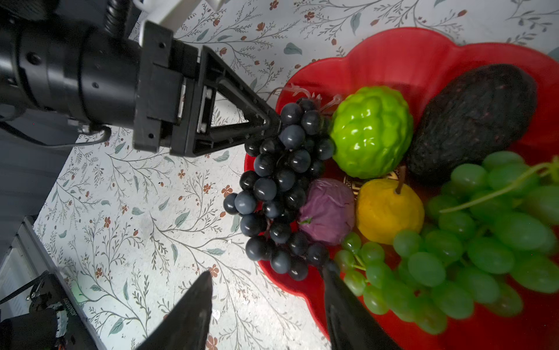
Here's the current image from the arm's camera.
Which has the lower depth value, the point at (118, 115) or the point at (113, 157)?
The point at (118, 115).
As seen in the photo, which lies farther from the camera: the point at (88, 86) or the point at (256, 246)?
The point at (256, 246).
Estimate how far the point at (304, 148) lies from the point at (113, 157) in the physical scene. (Unit: mm)
408 millimeters.
Compare the depth of the point at (420, 26) and the point at (304, 148); which is closer to the camera?
The point at (304, 148).
Can you tell how far the point at (128, 161) is from the camera in mm?
371 millimeters.
